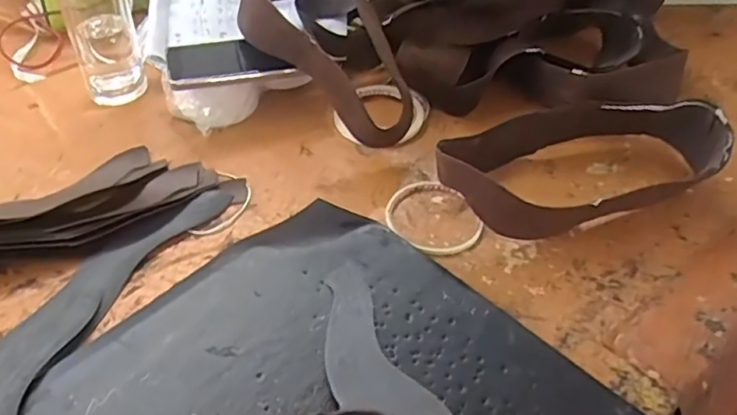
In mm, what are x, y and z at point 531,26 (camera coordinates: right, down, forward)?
(188, -212, 717)

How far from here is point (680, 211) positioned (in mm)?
570

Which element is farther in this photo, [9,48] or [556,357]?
[9,48]

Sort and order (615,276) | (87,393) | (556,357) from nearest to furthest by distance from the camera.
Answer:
1. (87,393)
2. (556,357)
3. (615,276)

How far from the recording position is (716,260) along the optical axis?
1.736ft

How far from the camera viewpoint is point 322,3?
2.232 feet

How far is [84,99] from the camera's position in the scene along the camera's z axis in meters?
0.659

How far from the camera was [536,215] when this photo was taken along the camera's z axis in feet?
1.680

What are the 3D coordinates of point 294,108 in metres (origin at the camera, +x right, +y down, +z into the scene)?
(-0.082, -0.109, 0.654)

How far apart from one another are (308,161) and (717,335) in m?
0.365

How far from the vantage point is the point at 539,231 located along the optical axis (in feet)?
1.727

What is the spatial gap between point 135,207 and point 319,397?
262mm

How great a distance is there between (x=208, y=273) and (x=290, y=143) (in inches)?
7.85

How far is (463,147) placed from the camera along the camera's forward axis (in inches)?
22.66

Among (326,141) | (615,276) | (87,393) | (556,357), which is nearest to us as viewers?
(87,393)

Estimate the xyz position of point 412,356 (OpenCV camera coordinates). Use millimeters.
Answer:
(29, 102, 435)

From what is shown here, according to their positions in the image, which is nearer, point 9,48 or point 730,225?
point 730,225

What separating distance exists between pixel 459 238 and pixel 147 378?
0.279m

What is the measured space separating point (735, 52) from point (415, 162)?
452mm

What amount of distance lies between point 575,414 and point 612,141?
31.5cm

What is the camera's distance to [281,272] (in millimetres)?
480

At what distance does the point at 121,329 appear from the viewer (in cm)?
43.9
